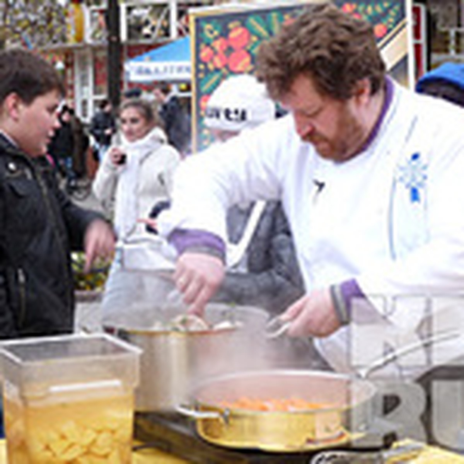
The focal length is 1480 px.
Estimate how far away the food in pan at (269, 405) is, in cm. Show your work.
Edge pixels: (220, 404), (331, 406)
Physical size ≈ 16.6 cm
Apparent size = √((331 - 220)² + (406 - 404)²) = 111 px
Distance = focal length · physical size / apparent size = 1480 · 16.6 / 111 = 221.3 cm
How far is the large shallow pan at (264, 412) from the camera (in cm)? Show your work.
Edge pixels: (176, 410), (372, 410)
Physical size ≈ 28.1 cm
Apparent size = 372 - 176 = 196 px
Distance = focal length · physical size / apparent size = 1480 · 28.1 / 196 = 212.2 cm
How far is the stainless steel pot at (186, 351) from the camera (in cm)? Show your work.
Edge pixels: (102, 324), (265, 321)
Physical size ≈ 25.3 cm
Apparent size = √((265 - 102)² + (324 - 321)²) = 163 px
Distance = focal length · physical size / apparent size = 1480 · 25.3 / 163 = 229.7 cm
